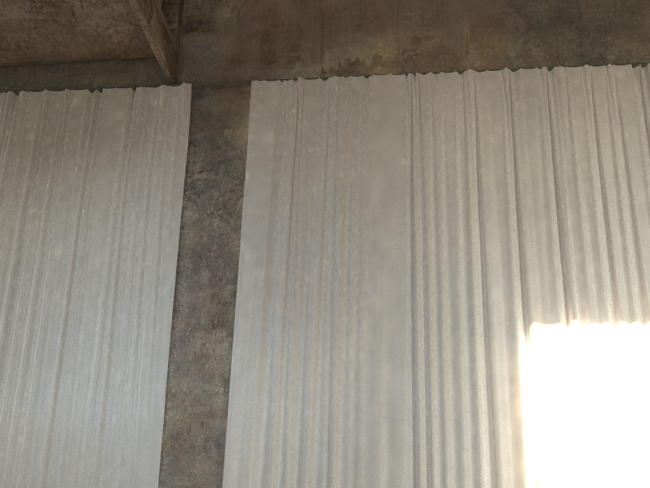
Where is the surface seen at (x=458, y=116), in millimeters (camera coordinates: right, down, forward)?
(2065, -1936, 11420)

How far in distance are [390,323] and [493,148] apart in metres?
3.19

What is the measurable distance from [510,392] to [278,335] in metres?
3.30

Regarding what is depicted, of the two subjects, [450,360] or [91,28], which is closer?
[450,360]

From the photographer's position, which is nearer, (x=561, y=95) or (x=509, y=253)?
(x=509, y=253)

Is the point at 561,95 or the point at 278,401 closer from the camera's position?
the point at 278,401

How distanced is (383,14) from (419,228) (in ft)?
13.5

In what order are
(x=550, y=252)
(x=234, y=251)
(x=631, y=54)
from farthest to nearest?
(x=631, y=54) > (x=234, y=251) > (x=550, y=252)

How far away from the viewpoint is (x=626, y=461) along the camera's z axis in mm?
8847

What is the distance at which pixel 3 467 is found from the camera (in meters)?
9.68

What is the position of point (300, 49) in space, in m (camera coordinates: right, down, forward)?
(-0.39, -3.16, 12.51)

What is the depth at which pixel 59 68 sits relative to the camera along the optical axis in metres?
12.9

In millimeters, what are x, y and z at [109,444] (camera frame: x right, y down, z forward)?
(-2966, 2737, 9651)

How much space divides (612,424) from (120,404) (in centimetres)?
670

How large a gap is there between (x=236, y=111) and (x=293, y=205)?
208 centimetres

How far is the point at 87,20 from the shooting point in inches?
474

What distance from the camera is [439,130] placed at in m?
11.3

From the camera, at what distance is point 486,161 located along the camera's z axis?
1098 centimetres

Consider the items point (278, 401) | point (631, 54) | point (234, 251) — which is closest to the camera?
point (278, 401)

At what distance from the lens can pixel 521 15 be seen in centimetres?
1232

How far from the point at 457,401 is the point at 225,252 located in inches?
163

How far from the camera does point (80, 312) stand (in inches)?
419

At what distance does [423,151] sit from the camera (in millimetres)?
11175
